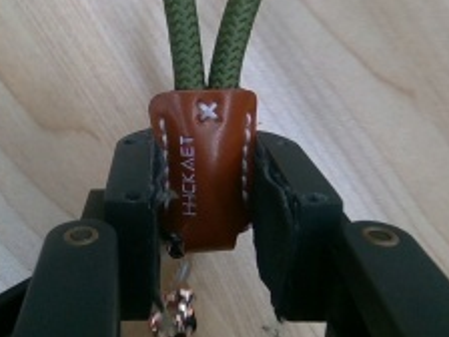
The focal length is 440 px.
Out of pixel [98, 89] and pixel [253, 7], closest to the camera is pixel [253, 7].
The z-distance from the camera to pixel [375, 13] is 151 mm.
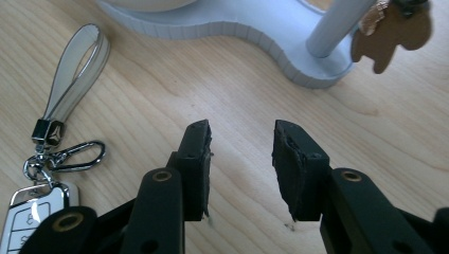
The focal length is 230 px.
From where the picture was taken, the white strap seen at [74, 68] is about 166 mm away.
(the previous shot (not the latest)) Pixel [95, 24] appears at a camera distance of 135 mm.
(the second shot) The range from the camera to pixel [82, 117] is 163 mm.
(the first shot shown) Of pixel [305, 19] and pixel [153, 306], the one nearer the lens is pixel [153, 306].
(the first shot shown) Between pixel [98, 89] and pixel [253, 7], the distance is 64 mm.
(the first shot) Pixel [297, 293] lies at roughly 84 mm from the camera.
